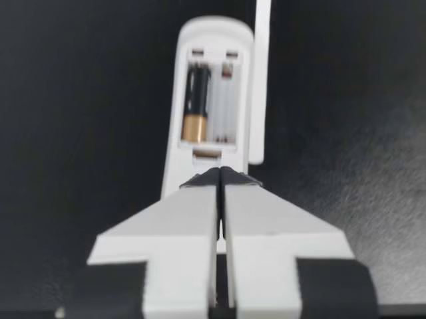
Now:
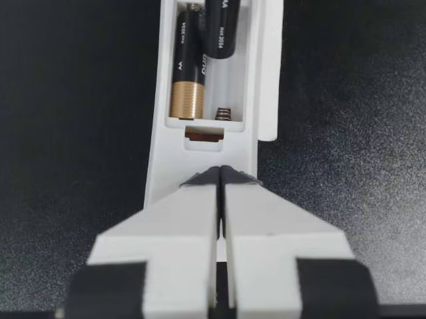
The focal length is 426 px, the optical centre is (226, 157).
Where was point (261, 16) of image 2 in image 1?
[250, 71]
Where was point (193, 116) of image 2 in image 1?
[199, 140]
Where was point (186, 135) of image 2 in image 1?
[193, 155]
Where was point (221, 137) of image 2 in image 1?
[220, 156]
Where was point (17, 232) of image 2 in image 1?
[59, 235]
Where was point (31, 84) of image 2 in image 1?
[74, 122]
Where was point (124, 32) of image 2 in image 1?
[146, 83]
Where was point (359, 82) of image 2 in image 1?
[327, 119]
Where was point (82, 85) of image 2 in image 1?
[113, 122]
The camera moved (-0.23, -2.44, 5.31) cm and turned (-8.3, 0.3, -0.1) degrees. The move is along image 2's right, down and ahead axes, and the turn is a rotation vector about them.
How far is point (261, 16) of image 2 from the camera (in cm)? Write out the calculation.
Same point in image 1: (250, 71)
Lens distortion: small
Corrected for the turn = (250, 71) rotated by (8.3, -0.3, 0.1) degrees = (249, 4)
Shift in x = 249 - 261 = -12 px
Pixels from centre = 249 - 226 = 23 px
Depth = (focal length · move right - pixels from centre · move ahead) / shift = (426 · (-0.23) - 23 · 5.31) / (-12) = (-97.98 - 122.13) / (-12) = -220.11 / (-12) = 18.3 cm
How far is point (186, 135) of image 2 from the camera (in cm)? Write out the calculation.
Same point in image 1: (193, 155)
Lens distortion: small
Corrected for the turn = (193, 155) rotated by (8.3, -0.3, 0.1) degrees = (190, 93)
Shift in y = 93 - 135 = -42 px
Pixels from centre = 93 - 157 = -64 px
Depth = (focal length · move down - pixels from centre · move ahead) / shift = (426 · (-2.44) - (-64) · 5.31) / (-42) = (-1039.44 - (-339.84)) / (-42) = -699.6 / (-42) = 16.7 cm
